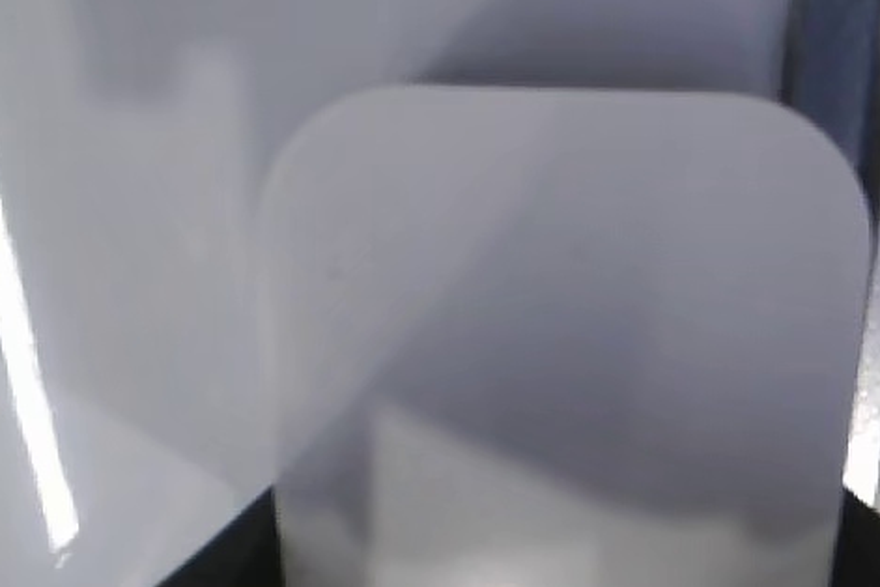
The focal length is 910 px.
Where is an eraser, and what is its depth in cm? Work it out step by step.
Pixel: (555, 466)
Edge pixels: (286, 454), (843, 454)
Size in the image = 843 − 286 = 557 px
True size ≈ 5.7 cm
Distance from the camera = focal length × true size ÷ size in the image = 910 × 5.7 ÷ 557 = 9.3 cm
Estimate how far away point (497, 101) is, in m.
0.087
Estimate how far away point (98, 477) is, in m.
0.139
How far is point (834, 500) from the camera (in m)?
0.096
